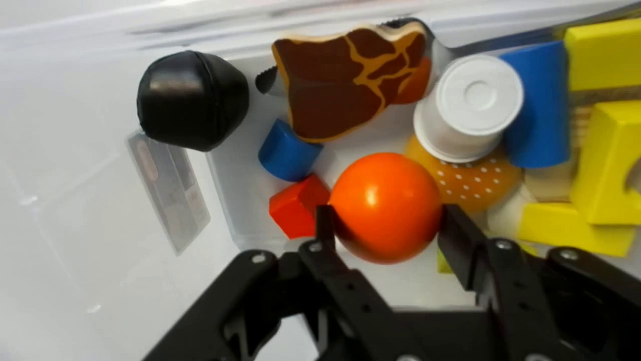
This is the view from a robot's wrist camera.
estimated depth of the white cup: 16.4 centimeters
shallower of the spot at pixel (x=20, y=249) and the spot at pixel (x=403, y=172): the spot at pixel (x=403, y=172)
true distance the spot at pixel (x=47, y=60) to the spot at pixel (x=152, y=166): 12.3 centimeters
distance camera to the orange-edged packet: not in view
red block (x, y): (x=295, y=208)
